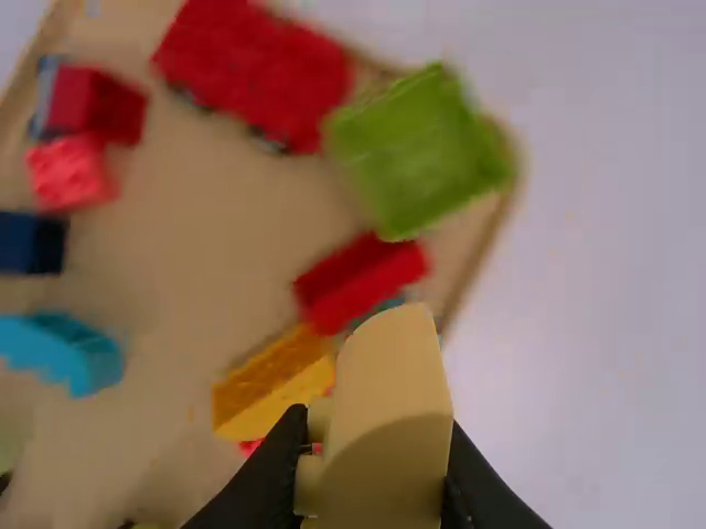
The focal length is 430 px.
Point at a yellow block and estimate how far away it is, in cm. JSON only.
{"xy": [392, 431], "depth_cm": 6.2}
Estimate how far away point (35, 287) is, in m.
0.230
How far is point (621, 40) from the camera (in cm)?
23.4
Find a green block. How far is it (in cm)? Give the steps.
Position in the image: (419, 149)
Edge pixels: (354, 187), (480, 112)
Apparent size = sqrt((480 - 354)^2 + (187 - 112)^2) = 147 px
Actual size ≈ 6.6 cm
Distance = focal length * actual size / apparent size = 430 * 6.6 / 147 = 19.3 cm
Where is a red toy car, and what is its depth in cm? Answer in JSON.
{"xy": [259, 72], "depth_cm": 20.6}
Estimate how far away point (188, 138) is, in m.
0.230
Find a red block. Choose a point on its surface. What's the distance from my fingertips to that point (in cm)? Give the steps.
Where the fingertips would meet: pixel (364, 424), depth ≈ 9.5 cm
Red block: pixel (359, 281), depth ≈ 19.7 cm
Ahead = object depth - fingertip depth = 19.7 - 9.5 = 10.2 cm
Right of the fingertips ≈ -0.2 cm
Down from the fingertips ≈ -2.9 cm
Distance = sqrt(ahead^2 + right^2 + down^2) = sqrt(10.2^2 + (-0.2)^2 + (-2.9)^2) = 10.6 cm
